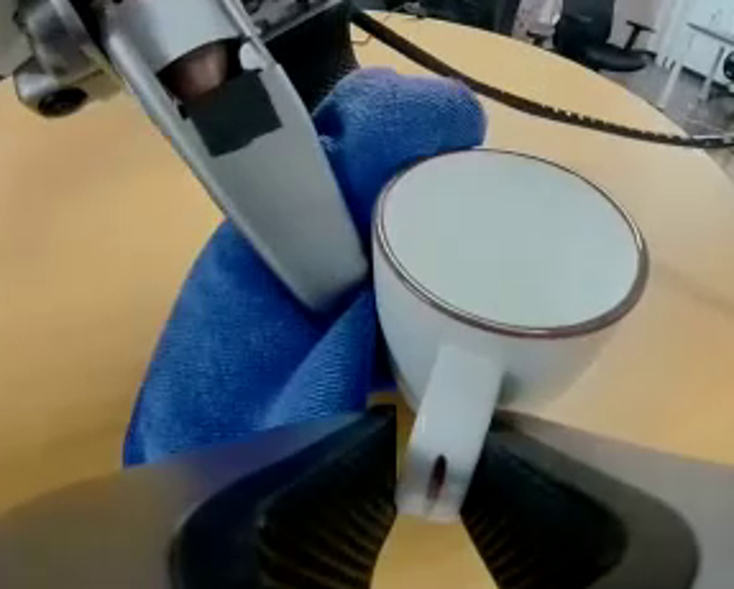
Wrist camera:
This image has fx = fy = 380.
- Estimate depth: the spot at pixel column 200, row 216.
- Looks like 24 cm.
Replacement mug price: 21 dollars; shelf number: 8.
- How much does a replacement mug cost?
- 21 dollars
- What's the distance from my viewpoint to the spot at pixel column 134, row 83?
- Around 8 cm.
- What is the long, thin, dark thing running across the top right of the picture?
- A dark cable
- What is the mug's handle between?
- Your gripper's two fingers
- Quick one: the spot at pixel column 515, row 367 nearer the lens than the cloth near column 251, row 352? Yes or no?
- yes
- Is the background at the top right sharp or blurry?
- Somewhat blurry
- Tell me how far into the scene the spot at pixel column 216, row 93 sits, measured from the camera.
- The depth is 8 cm.
